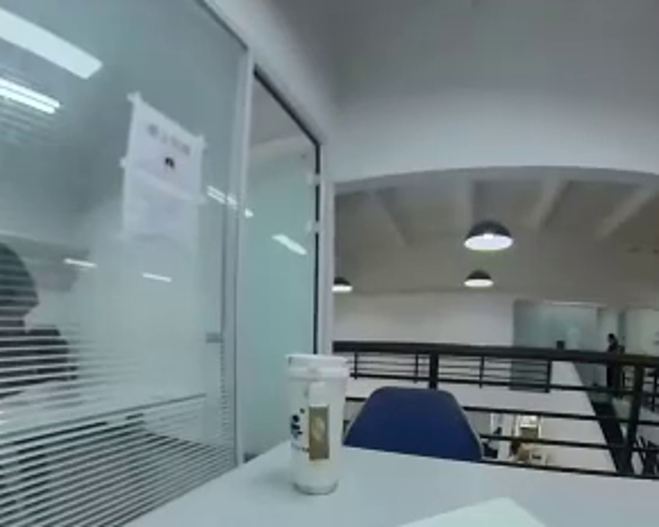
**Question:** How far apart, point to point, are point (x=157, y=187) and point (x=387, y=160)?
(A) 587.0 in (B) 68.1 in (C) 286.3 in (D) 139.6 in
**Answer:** (B)

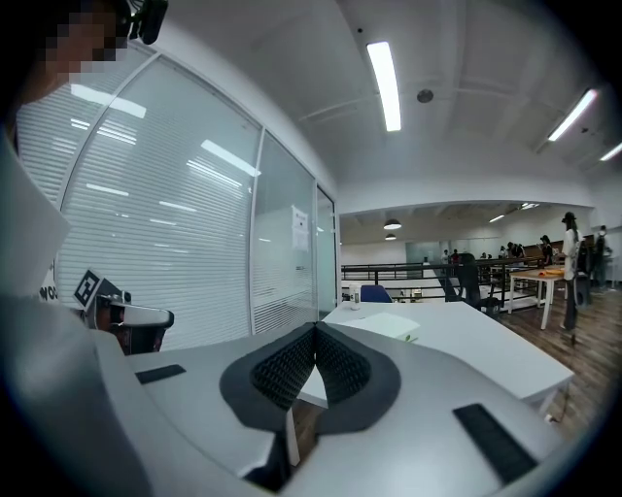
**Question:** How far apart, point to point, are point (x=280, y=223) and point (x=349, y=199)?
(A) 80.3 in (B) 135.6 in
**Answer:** (A)

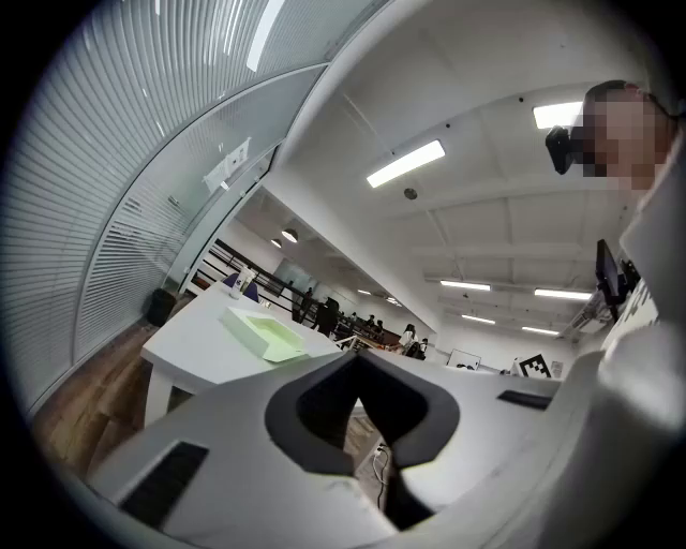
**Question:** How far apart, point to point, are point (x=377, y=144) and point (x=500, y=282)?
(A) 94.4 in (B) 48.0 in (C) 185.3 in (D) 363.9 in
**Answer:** (C)

